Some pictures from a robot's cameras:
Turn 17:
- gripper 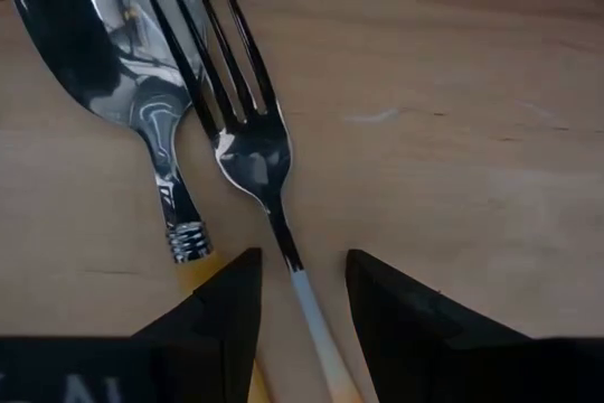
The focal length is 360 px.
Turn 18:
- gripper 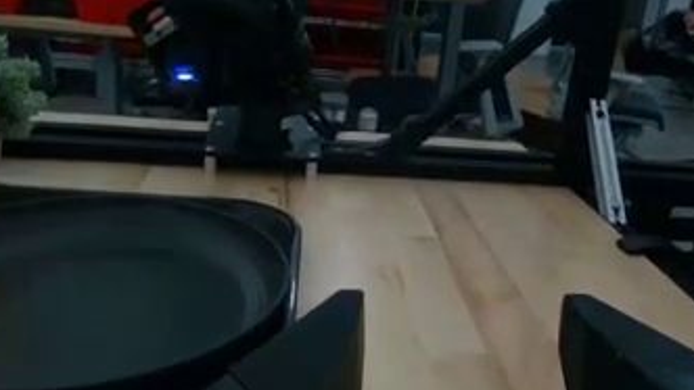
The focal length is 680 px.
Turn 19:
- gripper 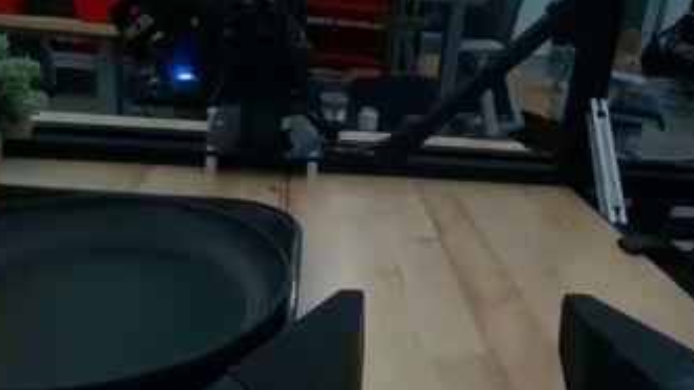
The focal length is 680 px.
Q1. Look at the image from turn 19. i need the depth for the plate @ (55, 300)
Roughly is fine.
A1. Seen from the camera, the plate @ (55, 300) lies at a depth of 17 inches.

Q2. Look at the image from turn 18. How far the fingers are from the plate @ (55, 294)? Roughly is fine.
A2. Distance from the claw tips to the plate @ (55, 294) is estimated at 16 inches.

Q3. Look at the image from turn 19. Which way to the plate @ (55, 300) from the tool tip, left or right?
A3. Measured against the claw, the plate @ (55, 300) lies left.

